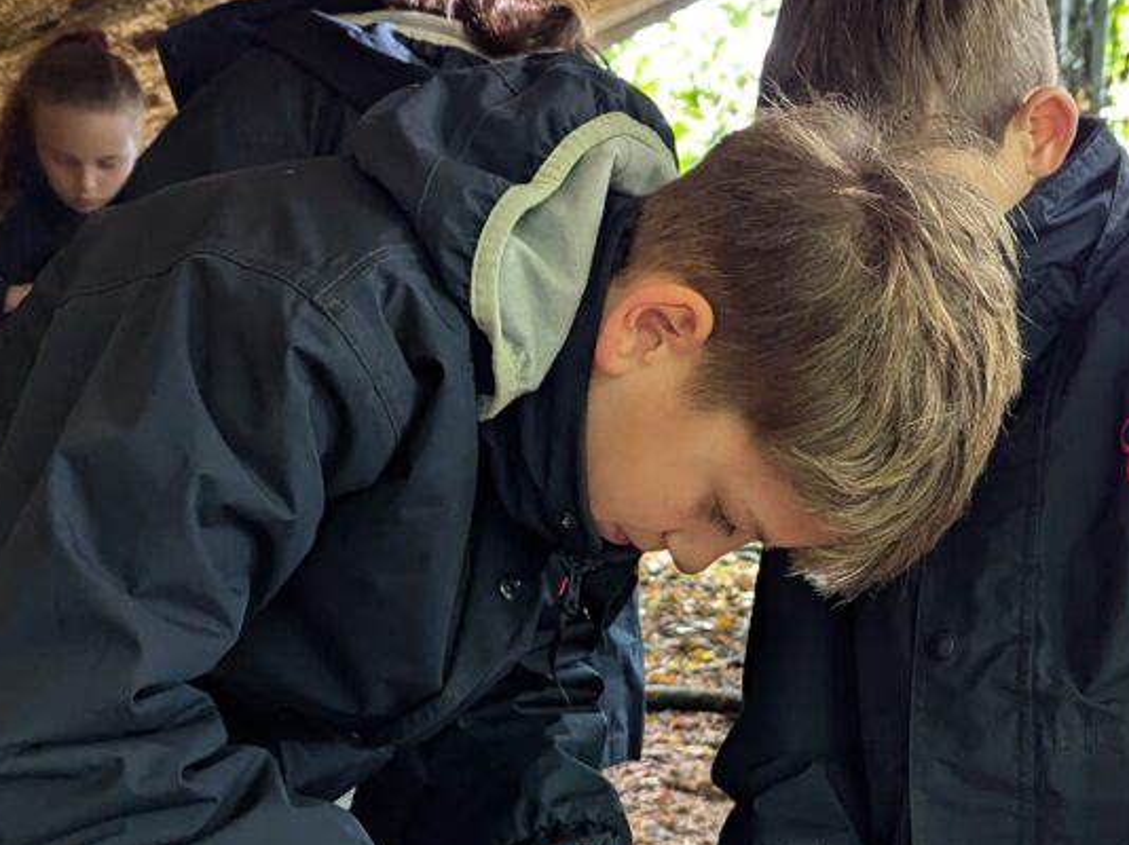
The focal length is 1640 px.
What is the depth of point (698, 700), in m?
5.664
